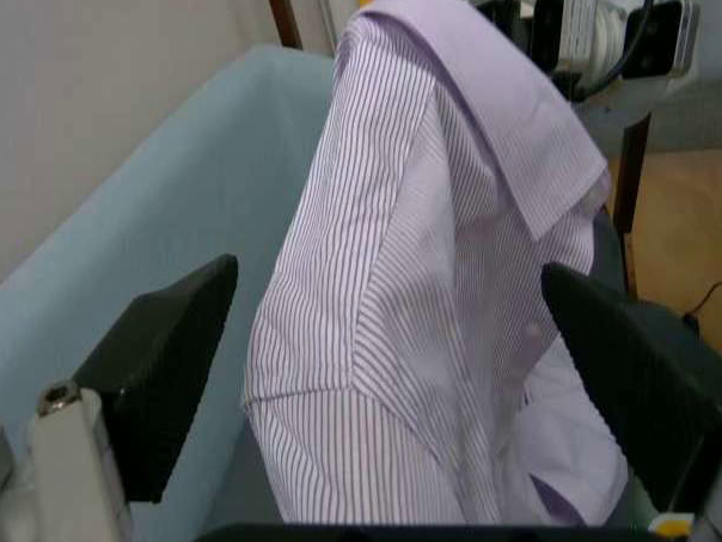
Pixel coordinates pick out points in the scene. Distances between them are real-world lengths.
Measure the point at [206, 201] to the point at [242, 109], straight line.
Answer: Approx. 161 millimeters.
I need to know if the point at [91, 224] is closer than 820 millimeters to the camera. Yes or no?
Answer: Yes.
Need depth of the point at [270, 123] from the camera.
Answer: Approx. 792 millimeters.
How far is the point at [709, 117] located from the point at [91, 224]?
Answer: Approx. 1918 millimeters.
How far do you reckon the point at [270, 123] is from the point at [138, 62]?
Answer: Approx. 244 millimeters.
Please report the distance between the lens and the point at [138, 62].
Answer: Approx. 687 millimeters.
